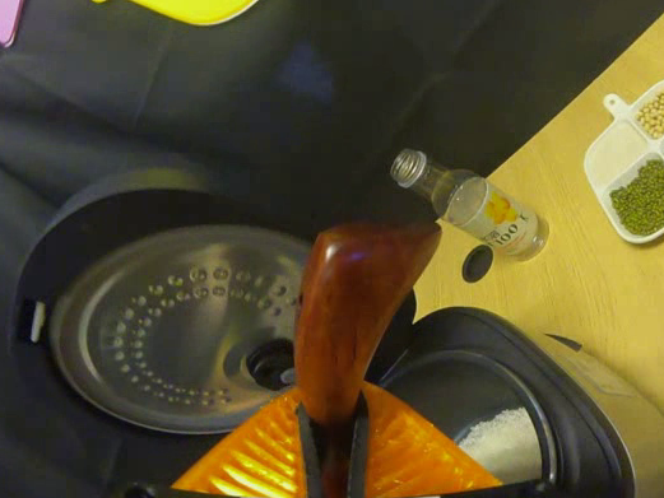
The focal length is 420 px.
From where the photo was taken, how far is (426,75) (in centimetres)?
49.0

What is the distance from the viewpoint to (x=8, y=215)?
0.657 meters

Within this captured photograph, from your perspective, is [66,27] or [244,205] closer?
[244,205]

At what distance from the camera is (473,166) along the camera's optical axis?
586mm

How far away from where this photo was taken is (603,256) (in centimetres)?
34.2

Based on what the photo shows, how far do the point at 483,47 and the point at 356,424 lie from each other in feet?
1.718

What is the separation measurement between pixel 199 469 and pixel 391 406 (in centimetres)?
6.3

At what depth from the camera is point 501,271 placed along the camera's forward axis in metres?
0.488

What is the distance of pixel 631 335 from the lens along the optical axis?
273mm

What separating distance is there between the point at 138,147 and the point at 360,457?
65.6cm

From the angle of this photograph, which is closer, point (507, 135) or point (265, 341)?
point (265, 341)

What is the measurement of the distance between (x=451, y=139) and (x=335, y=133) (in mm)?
172

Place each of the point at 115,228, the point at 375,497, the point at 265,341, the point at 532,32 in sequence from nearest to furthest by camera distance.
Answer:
the point at 375,497 → the point at 115,228 → the point at 265,341 → the point at 532,32

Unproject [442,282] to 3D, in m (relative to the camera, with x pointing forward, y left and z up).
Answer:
(0.605, -0.169, -0.059)

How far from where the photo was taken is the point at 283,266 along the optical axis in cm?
21.2

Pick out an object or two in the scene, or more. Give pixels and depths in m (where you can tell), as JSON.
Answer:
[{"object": "spoon", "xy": [351, 293], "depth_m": 0.093}, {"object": "open cooker", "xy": [599, 433]}, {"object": "small clear bottle", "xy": [481, 212]}]

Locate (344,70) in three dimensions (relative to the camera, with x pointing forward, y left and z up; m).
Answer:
(0.499, -0.017, 0.271)

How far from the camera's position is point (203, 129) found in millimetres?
577
